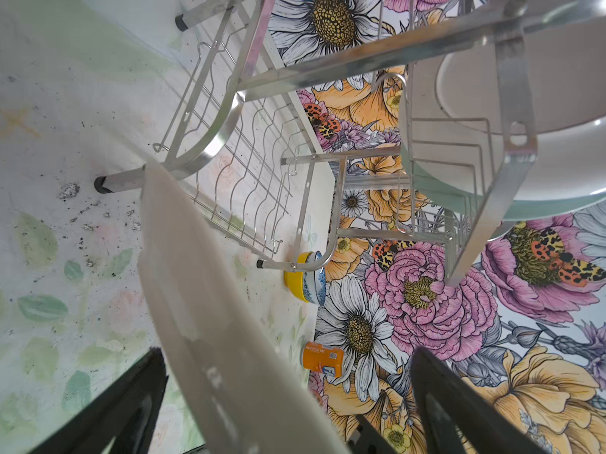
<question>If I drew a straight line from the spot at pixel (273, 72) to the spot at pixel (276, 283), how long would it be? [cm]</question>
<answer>approx. 45.4 centimeters</answer>
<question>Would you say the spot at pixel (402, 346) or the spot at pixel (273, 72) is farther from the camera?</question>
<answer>the spot at pixel (402, 346)</answer>
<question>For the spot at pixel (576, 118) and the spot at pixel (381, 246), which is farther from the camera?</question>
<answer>the spot at pixel (381, 246)</answer>
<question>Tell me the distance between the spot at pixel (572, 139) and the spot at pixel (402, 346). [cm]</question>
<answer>approx. 74.1 centimeters</answer>
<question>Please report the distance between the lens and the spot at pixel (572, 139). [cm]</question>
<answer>approx. 17.1 centimeters</answer>
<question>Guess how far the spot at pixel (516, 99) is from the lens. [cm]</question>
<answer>approx. 12.7 centimeters</answer>
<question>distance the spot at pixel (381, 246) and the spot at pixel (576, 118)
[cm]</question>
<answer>approx. 76.2 centimeters</answer>
